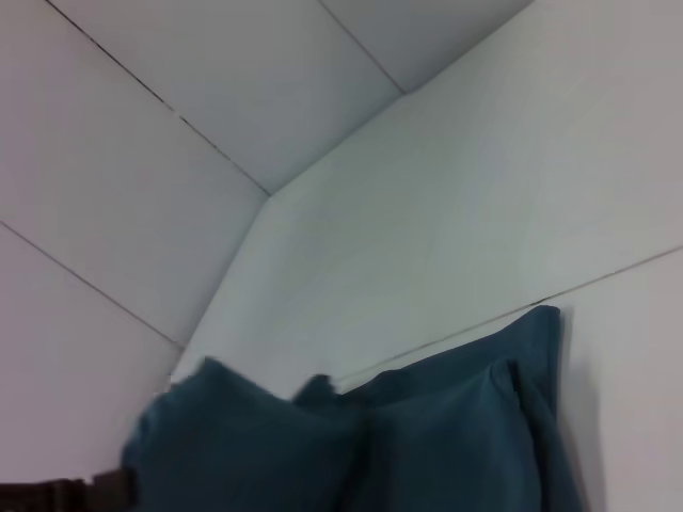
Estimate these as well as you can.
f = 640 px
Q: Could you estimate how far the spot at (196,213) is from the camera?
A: 118.9cm
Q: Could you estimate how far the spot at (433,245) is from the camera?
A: 64.0cm
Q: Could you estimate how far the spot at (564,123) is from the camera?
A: 60.7cm
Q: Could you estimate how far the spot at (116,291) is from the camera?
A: 103.5cm
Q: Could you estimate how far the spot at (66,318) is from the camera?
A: 97.0cm
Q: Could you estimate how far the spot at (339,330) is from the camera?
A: 67.7cm
